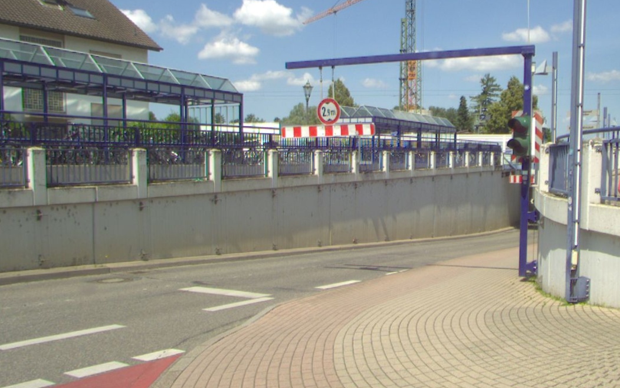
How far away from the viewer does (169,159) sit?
63.0 feet

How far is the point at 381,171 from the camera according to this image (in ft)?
82.7

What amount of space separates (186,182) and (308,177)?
5540mm

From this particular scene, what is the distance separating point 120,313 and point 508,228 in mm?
37387

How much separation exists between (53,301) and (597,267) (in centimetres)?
840

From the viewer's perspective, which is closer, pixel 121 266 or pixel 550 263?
pixel 550 263

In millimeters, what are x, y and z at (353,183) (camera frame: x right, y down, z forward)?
(1767, -397, 23140)

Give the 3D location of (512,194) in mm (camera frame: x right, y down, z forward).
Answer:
(15545, -3, 42917)

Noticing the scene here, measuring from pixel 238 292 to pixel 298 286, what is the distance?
1.41 metres

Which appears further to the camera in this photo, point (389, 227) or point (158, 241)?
point (389, 227)

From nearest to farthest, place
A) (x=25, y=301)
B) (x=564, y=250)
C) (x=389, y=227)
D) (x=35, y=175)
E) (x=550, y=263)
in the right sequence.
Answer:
(x=564, y=250), (x=550, y=263), (x=25, y=301), (x=35, y=175), (x=389, y=227)

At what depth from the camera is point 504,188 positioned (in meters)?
40.7

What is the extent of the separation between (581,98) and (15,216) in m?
11.0

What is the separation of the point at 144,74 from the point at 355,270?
8.83 m

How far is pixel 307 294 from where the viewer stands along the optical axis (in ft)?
35.2

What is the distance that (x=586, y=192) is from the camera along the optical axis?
24.1 ft

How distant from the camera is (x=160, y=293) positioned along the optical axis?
1079cm

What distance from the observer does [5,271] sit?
12325 millimetres

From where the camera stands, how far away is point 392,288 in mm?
10478

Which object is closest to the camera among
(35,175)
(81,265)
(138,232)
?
(35,175)

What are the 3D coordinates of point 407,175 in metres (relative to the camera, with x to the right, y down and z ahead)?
(4.62, -0.83, 26.87)

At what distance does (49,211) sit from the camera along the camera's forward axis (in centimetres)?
1315

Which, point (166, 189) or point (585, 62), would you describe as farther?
point (166, 189)
